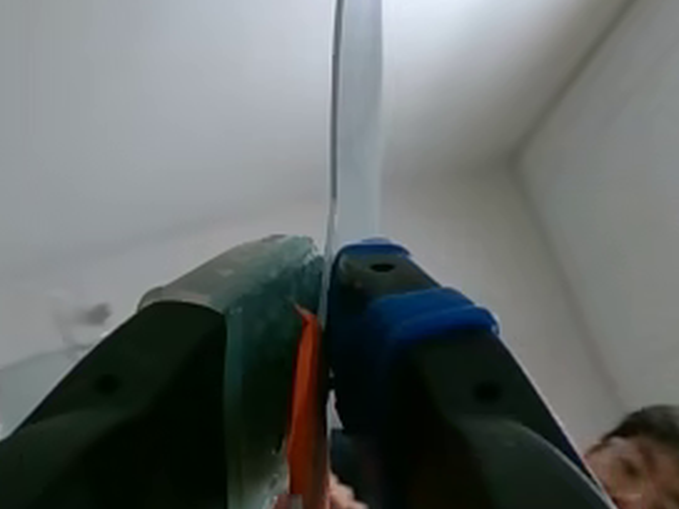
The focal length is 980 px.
**Question:** Tell me which of the spot at (x=98, y=46) and the spot at (x=413, y=31) sits nearer to the lens.
**Answer:** spot at (x=98, y=46)

**Question:** From the spot at (x=532, y=298), how far is the spot at (x=56, y=155)? [metres]
**Answer:** 1.28

**Question:** Which sits closer to the camera, the spot at (x=532, y=298) or the spot at (x=56, y=155), in this frame?
**Answer:** spot at (x=56, y=155)

**Question:** Give me the range from the camera to the spot at (x=83, y=320). [metres]
**Answer:** 2.45

**Question:** Could you work out the distance between the spot at (x=460, y=36) and the spot at (x=98, y=46)? [metres]
**Answer:** 0.75

**Question:** the camera and the spot at (x=460, y=36) less than 0.8 meters apart? True or false?
**Answer:** false

**Question:** I'd like the distance from the camera to the spot at (x=91, y=145). [metres]
**Answer:** 1.97

